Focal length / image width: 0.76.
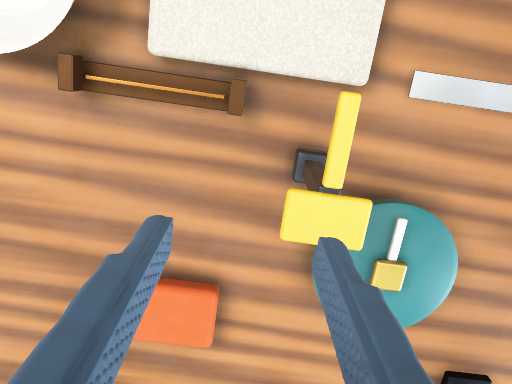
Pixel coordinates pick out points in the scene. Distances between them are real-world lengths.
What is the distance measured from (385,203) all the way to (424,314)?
144 millimetres

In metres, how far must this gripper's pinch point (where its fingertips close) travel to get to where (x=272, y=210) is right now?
0.285

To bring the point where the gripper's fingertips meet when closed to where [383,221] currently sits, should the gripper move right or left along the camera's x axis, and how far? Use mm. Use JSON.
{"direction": "right", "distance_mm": 139}

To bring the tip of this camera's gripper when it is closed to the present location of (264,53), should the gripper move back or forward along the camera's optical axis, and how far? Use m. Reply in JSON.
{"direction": "forward", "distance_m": 0.210}

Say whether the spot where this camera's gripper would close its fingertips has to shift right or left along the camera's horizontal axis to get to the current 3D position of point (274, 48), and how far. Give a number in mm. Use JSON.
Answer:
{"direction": "right", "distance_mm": 23}

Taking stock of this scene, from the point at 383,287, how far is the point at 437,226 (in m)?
0.087

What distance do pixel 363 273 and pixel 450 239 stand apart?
99 mm

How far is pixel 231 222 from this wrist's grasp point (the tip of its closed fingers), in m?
0.289

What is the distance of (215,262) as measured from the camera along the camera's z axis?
47.0cm

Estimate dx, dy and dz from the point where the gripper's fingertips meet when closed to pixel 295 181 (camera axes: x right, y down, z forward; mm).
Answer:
(47, -34, 253)

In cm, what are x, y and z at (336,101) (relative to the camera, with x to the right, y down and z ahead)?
(8.5, -9.6, 41.4)

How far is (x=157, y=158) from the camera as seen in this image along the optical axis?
43.1 cm

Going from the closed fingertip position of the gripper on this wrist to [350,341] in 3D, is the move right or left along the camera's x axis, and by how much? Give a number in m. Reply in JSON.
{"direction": "right", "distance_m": 0.031}

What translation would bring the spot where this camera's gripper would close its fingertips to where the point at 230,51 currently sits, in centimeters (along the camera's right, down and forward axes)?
(-2.0, -15.7, 20.9)

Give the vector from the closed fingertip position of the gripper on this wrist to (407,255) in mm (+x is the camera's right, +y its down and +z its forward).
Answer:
(169, 46, 258)

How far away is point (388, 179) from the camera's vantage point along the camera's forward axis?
0.440 meters

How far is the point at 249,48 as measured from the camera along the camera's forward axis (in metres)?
0.375

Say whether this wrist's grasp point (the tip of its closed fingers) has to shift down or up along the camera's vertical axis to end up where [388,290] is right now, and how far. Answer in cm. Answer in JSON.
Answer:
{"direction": "down", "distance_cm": 8.5}

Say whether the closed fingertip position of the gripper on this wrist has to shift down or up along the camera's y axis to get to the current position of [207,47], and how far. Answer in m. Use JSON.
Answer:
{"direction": "up", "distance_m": 0.161}

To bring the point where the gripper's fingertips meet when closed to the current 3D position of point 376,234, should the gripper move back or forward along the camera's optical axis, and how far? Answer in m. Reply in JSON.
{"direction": "forward", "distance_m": 0.250}
